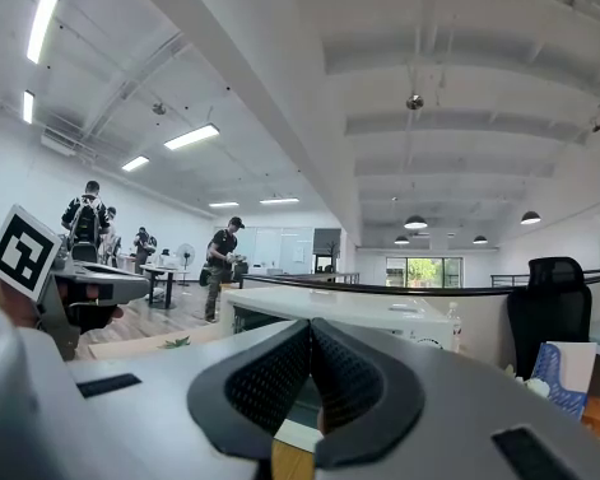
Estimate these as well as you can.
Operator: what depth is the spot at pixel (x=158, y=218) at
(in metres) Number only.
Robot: 5.34
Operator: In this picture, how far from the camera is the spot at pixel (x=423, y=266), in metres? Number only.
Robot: 5.10
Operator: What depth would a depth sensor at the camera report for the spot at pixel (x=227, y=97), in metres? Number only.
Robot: 2.59
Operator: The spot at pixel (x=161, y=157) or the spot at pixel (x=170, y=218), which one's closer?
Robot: spot at pixel (x=161, y=157)
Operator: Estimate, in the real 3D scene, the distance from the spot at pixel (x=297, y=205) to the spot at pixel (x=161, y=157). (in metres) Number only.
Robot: 4.06
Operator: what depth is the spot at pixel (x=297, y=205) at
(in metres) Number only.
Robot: 5.68
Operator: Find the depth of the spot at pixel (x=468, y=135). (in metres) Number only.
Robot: 2.57
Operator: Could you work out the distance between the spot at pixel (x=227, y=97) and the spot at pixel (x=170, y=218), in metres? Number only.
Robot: 4.59
